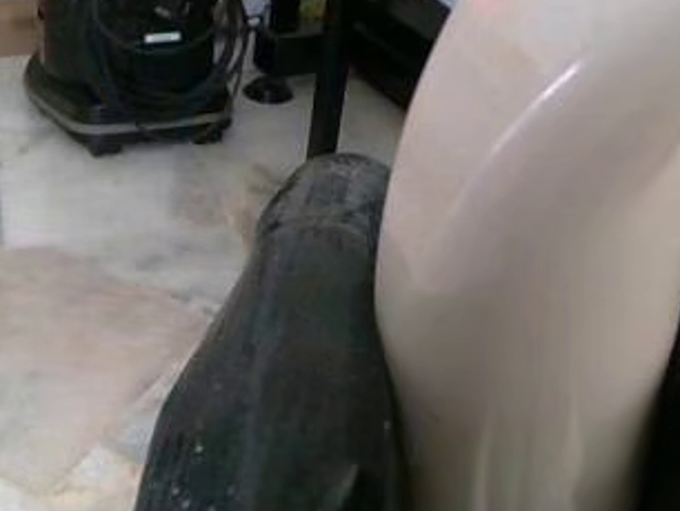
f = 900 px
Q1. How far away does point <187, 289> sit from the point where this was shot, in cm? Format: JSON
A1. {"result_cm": 116.5}

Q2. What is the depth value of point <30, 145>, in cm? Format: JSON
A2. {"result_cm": 138.1}

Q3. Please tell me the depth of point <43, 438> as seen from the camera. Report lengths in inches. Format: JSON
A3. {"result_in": 37.4}

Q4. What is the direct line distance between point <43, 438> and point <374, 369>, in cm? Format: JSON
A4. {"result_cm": 95.4}

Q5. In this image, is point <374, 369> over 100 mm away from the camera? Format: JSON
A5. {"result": false}

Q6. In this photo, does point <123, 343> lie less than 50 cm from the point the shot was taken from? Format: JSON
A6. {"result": false}

